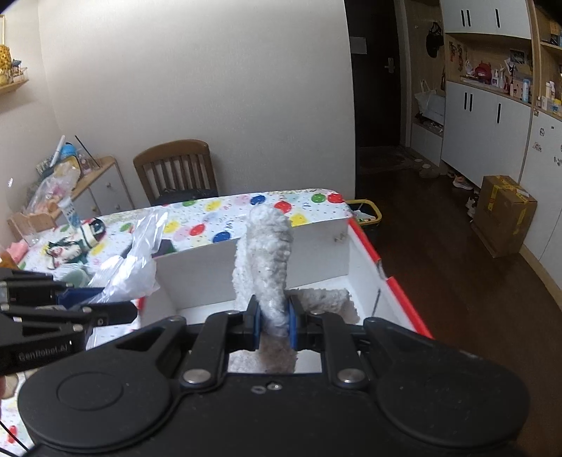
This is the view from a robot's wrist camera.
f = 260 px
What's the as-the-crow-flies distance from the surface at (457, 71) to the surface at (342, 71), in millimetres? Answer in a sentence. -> From the surface at (457, 71) to the surface at (342, 71) it is 1509 millimetres.
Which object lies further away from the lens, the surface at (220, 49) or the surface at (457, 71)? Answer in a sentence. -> Between the surface at (220, 49) and the surface at (457, 71), the greater distance from the camera belongs to the surface at (457, 71).
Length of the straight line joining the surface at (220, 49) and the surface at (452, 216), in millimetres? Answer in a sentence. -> Between the surface at (220, 49) and the surface at (452, 216), the distance is 1807 millimetres.
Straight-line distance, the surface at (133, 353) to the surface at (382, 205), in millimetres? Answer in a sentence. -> The direct distance between the surface at (133, 353) and the surface at (382, 205) works out to 1953 millimetres.
